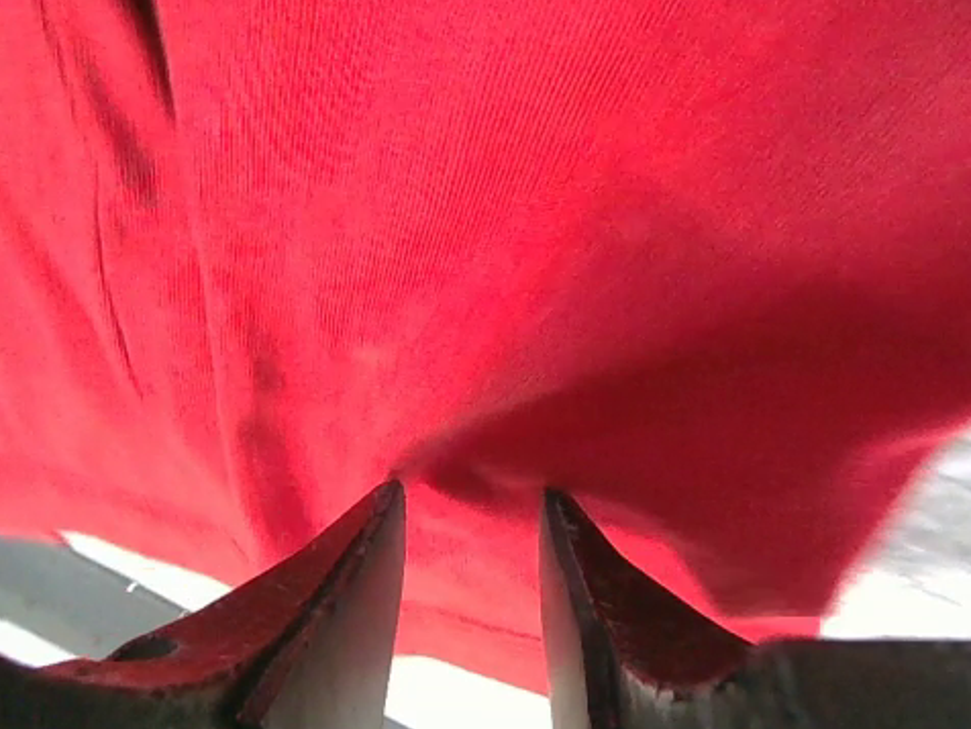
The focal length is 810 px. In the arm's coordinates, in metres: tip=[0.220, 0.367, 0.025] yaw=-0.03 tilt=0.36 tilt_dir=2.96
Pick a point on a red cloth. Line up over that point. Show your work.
Red cloth: pixel (233, 219)
Going straight down, the gripper lands at: (476, 485)
Gap right in the picture ~ -0.039 m
Gap up in the picture ~ 0.052 m
Picture right, in the arm's axes = (cos(yaw), sin(yaw)) = (cos(-0.03), sin(-0.03)) = (1.000, -0.030)
Picture up, in the arm's axes = (-sin(yaw), cos(yaw)) = (0.030, 1.000)
Move = gap right * picture right + gap up * picture up = -0.039 * (1.000, -0.030) + 0.052 * (0.030, 1.000) = (-0.037, 0.053) m
New position = tip + move = (0.220, 0.367) + (-0.037, 0.053) = (0.183, 0.420) m
Distance to move = sqrt((-0.037)**2 + 0.053**2) = 0.065 m
Lined up before moving (within 0.02 m)? 0.065 >= 0.02, so no
